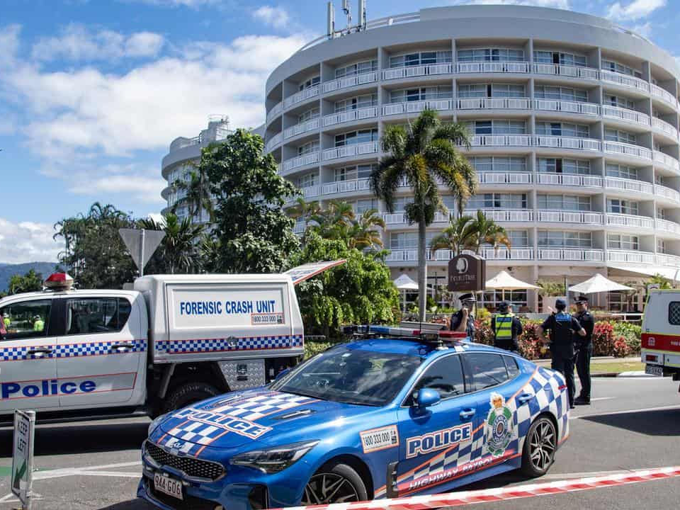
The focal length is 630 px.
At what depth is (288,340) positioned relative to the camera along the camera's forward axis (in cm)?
925

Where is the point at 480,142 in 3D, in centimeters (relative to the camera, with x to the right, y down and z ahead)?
(945, -754, 4198)

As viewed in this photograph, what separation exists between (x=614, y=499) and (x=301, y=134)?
143ft

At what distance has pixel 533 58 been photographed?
43133 mm

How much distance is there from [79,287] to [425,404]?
1697 inches

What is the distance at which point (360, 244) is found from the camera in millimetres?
39374

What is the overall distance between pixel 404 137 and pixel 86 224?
52720 millimetres

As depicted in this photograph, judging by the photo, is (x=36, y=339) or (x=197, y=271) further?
(x=197, y=271)

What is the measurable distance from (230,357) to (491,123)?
3757 centimetres

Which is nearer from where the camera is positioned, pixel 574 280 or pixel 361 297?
pixel 361 297

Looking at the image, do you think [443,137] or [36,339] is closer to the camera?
[36,339]

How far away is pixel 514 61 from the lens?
138 feet

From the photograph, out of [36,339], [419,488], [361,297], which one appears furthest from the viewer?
[361,297]

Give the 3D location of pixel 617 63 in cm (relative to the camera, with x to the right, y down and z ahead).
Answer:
(2025, -1400, 4504)

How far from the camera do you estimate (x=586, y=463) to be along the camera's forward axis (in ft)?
24.0

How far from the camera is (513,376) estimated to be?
6537mm

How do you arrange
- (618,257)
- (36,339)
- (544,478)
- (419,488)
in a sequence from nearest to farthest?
(419,488), (544,478), (36,339), (618,257)

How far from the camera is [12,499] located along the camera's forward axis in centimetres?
598

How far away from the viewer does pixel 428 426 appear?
532 centimetres

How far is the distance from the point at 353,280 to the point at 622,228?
28.8 metres

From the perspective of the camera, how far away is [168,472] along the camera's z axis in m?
4.73

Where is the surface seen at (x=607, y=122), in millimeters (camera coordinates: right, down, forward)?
(18482, -9186, 42683)

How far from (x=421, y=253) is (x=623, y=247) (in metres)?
22.8
